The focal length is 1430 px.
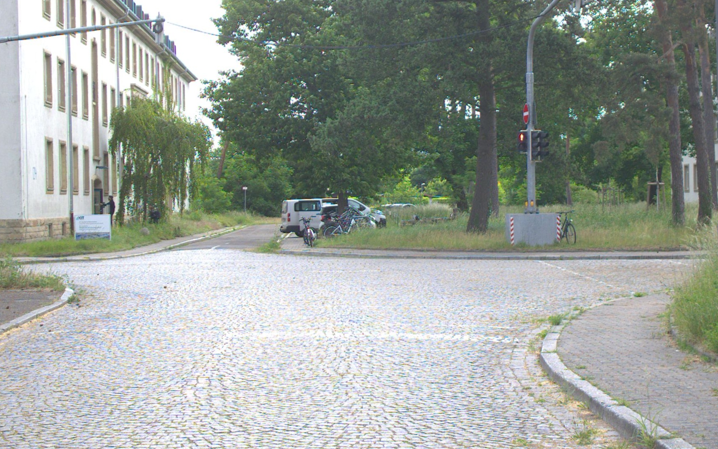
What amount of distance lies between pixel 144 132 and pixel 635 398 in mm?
61479

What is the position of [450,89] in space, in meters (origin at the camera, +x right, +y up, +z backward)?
(3.14, 4.63, -49.49)

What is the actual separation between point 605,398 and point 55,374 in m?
5.29

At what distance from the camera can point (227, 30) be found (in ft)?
202

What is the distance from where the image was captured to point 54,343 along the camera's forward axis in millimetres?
16467

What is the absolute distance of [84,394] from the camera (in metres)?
11.6

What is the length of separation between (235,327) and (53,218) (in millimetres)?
39244

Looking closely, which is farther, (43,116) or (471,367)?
(43,116)

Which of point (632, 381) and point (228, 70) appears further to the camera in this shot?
point (228, 70)

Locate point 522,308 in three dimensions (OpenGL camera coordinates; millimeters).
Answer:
(2348, -1193, -20609)

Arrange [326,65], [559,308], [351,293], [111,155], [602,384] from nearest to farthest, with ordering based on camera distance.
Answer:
[602,384], [559,308], [351,293], [326,65], [111,155]

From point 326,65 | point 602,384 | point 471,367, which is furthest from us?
point 326,65

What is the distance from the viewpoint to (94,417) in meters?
10.5

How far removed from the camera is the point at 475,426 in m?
9.95

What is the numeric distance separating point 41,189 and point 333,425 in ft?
148

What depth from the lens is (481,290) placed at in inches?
963

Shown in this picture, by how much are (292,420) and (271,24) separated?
179ft

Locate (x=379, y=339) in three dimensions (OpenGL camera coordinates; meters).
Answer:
(0.23, -1.28, -16.01)

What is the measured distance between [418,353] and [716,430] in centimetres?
577

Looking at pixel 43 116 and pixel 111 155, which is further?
pixel 111 155

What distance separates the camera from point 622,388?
11.3 m

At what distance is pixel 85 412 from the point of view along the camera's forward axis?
34.8 feet

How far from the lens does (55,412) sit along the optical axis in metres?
10.6
